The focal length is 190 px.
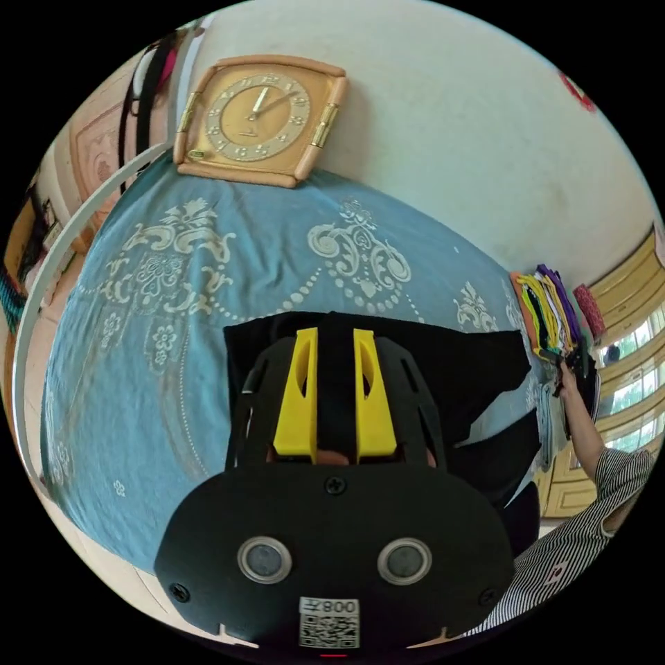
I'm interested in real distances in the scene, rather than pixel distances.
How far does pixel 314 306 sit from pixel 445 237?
21.08 inches

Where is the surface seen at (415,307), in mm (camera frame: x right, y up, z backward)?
(163, 60, -368)

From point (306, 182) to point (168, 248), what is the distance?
1.173 feet

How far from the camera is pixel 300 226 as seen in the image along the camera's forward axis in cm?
34.1

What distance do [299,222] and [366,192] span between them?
27.4cm

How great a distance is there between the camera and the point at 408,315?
355 mm

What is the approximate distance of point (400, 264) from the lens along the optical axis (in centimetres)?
39.6

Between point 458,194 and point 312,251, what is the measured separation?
565 mm

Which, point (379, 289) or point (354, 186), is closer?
point (379, 289)

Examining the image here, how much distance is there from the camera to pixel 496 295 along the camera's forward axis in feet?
1.814

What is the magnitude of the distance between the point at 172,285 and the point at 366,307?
12.32 inches

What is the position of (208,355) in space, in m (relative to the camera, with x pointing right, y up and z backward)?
(-0.158, -0.023, -0.216)

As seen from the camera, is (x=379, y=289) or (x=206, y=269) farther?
(x=379, y=289)

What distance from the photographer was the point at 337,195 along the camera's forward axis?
0.415 meters

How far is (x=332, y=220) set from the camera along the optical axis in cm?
37.5

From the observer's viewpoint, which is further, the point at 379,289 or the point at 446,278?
the point at 446,278

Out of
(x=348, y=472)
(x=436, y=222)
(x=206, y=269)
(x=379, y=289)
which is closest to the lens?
(x=348, y=472)

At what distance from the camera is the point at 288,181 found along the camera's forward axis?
35.6cm

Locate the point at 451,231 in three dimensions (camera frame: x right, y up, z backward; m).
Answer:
(0.432, 0.387, -0.573)

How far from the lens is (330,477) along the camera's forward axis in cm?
4.9

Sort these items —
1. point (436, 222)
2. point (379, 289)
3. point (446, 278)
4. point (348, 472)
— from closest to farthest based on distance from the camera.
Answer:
point (348, 472) → point (379, 289) → point (446, 278) → point (436, 222)

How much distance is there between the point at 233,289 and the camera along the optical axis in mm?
256

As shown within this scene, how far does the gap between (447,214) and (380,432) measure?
2.514 feet
